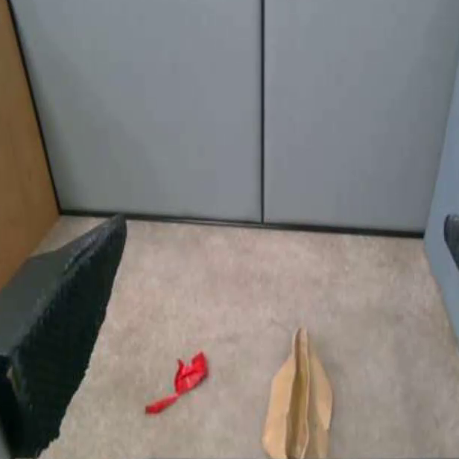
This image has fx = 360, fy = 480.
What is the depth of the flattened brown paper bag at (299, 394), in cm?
56.3
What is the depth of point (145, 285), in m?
0.757
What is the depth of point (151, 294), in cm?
73.6
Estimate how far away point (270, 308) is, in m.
0.713
